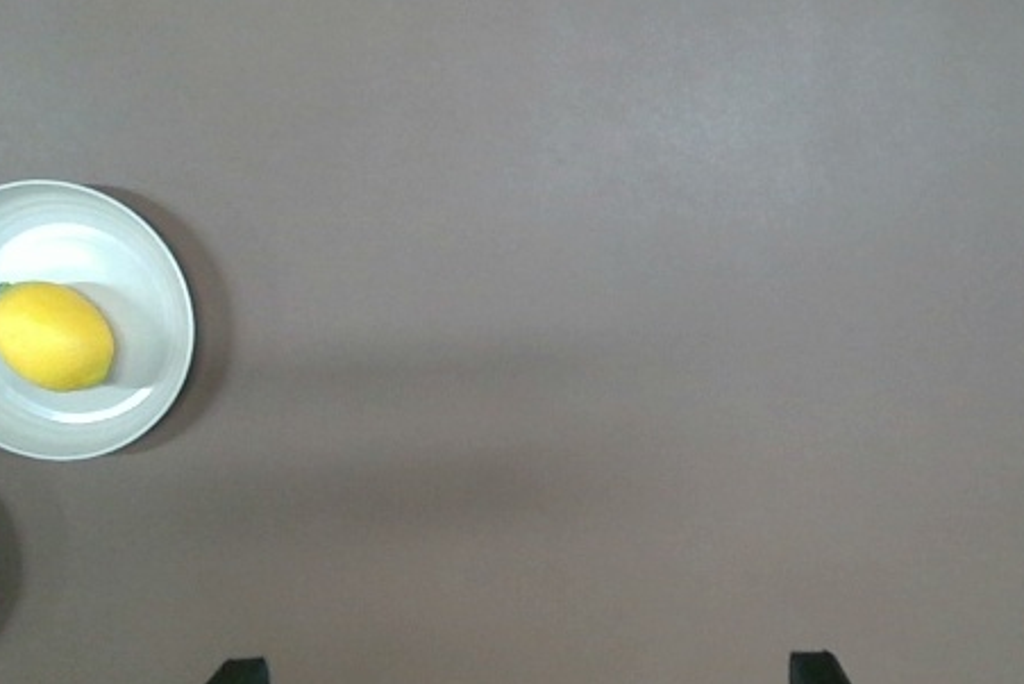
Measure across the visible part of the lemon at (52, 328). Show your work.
True size ≈ 7.3 cm
Edge pixels: (52, 282), (52, 389)
Apparent size = 389 - 282 = 107 px
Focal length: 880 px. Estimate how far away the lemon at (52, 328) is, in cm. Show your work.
Depth = focal length · true size / apparent size = 880 · 7.3 / 107 = 60.0 cm
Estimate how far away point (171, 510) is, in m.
0.663
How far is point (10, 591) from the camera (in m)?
0.669
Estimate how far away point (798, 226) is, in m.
0.641
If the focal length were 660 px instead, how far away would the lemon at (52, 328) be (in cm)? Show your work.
Depth = focal length · true size / apparent size = 660 · 7.3 / 107 = 45.0 cm
